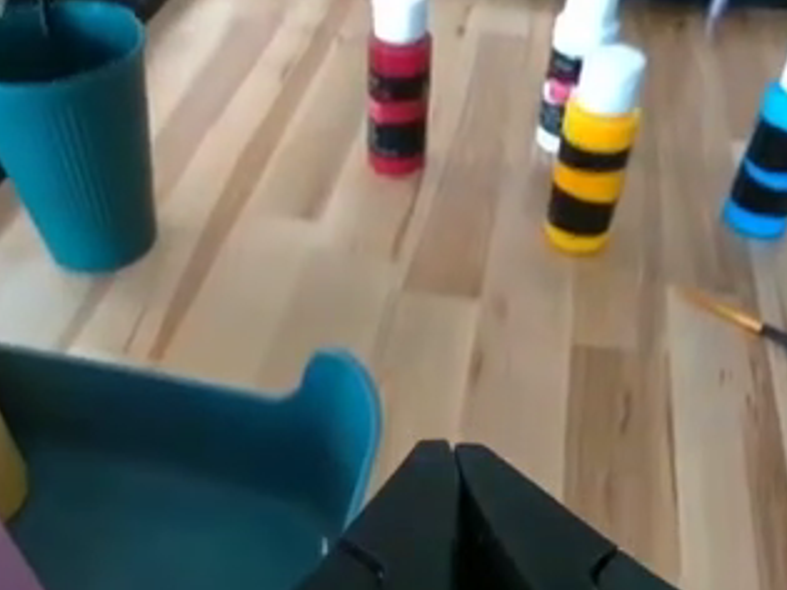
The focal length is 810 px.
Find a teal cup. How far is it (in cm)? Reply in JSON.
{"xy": [61, 101], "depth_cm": 32.3}
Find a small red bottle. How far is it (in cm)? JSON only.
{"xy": [400, 1], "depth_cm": 39.7}
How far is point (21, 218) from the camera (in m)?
0.430
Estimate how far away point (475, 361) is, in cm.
36.1
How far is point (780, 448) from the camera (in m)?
0.328
